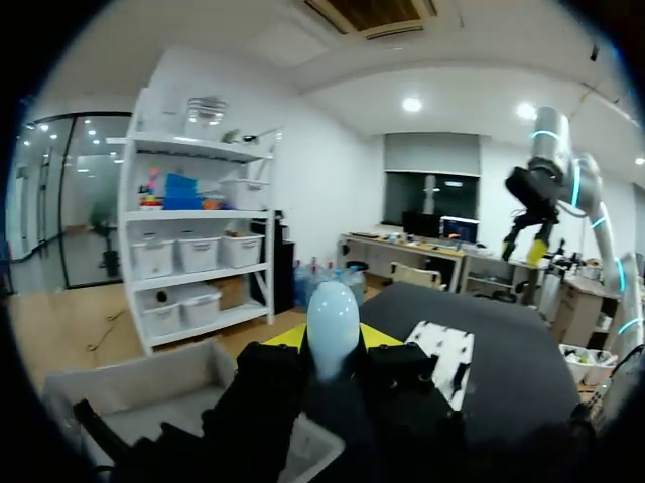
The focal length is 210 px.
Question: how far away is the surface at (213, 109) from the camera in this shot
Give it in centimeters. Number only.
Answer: 108.7

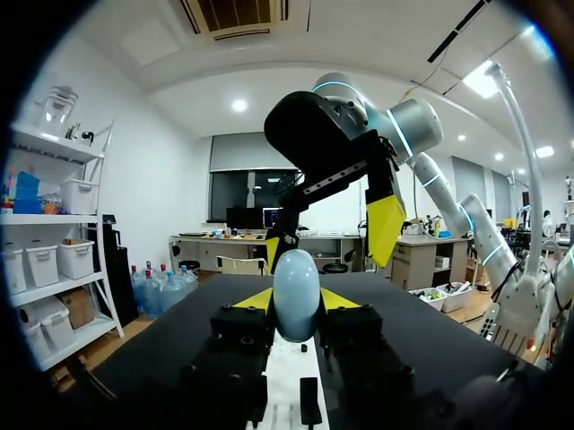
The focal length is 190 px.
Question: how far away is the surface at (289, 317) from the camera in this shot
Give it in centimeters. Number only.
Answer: 9.2

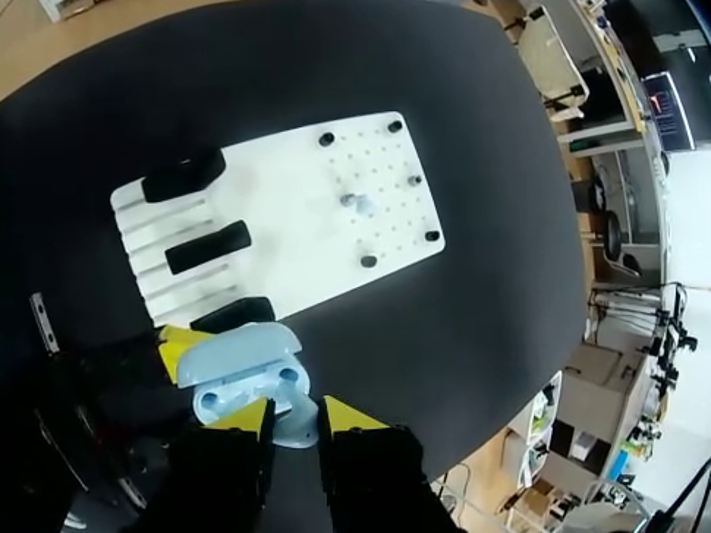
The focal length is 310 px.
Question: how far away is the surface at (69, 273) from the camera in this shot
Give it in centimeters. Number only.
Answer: 18.4

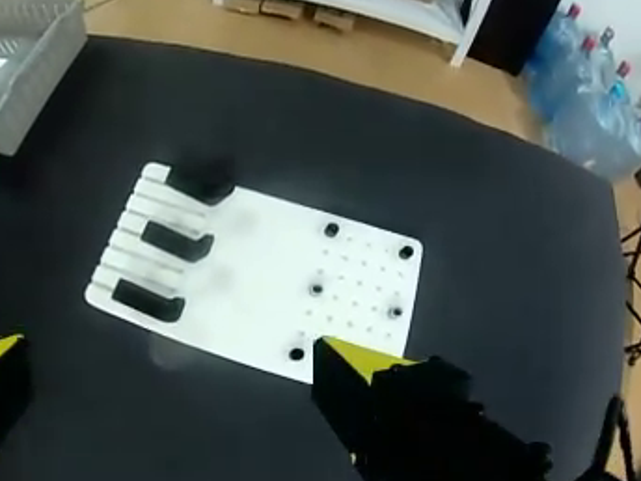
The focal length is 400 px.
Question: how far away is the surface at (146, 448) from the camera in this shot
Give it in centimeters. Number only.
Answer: 28.4

